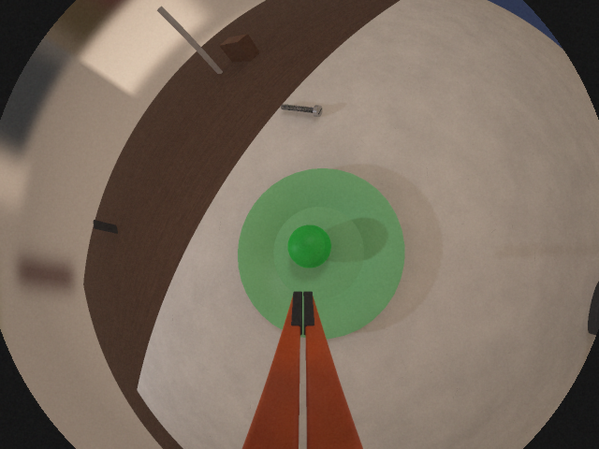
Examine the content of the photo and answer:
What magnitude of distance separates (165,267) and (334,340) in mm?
1754

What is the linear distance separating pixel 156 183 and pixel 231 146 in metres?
1.07

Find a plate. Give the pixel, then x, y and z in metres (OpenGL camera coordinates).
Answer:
[351, 261], at (0.046, -0.033, -0.169)

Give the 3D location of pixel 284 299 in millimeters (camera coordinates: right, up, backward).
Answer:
(-14, -71, -177)

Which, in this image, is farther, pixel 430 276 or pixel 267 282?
pixel 267 282

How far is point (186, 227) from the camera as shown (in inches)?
54.73

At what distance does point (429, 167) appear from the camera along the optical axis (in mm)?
163

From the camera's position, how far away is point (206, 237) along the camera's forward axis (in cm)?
23.5

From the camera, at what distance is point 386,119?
7.37 inches

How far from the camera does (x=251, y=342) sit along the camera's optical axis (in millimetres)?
188

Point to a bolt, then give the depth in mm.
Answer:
[304, 109], 213 mm

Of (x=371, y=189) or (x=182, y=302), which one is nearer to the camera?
(x=371, y=189)

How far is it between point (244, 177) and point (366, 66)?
9.37 inches

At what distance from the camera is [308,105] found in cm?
22.5

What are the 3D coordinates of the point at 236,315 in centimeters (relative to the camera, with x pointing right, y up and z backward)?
(-7.2, -10.4, -20.0)

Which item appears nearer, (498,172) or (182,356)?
(498,172)

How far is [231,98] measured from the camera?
1.57 metres

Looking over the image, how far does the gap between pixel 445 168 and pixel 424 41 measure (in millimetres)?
276

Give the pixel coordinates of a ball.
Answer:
(309, 246)

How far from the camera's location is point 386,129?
18.5 centimetres
